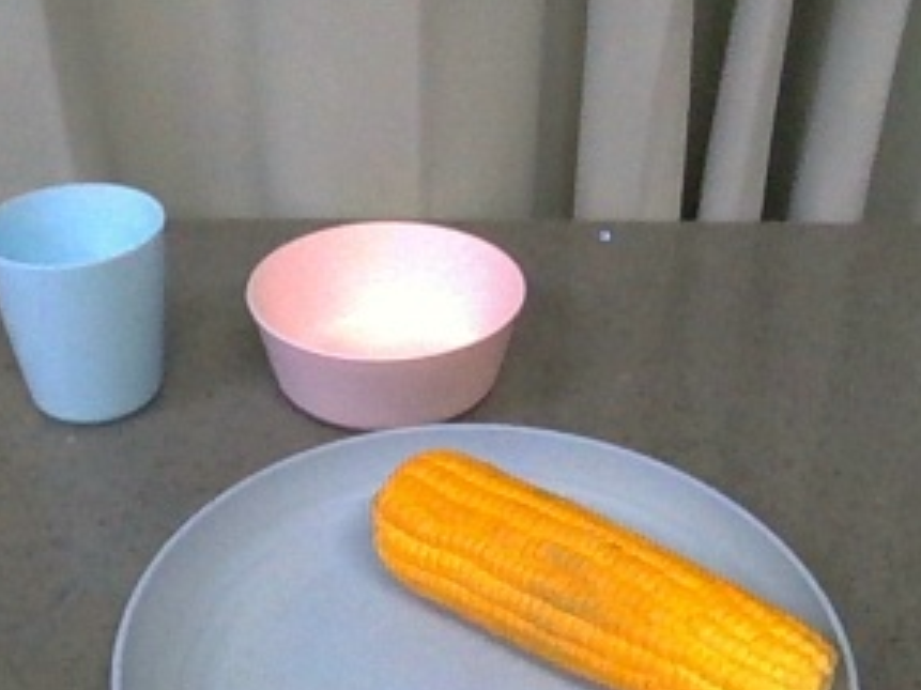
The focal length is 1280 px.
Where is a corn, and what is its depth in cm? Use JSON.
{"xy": [531, 566], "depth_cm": 40.0}
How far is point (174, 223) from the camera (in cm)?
73.6
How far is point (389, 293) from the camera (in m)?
0.608
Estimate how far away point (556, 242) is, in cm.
70.8
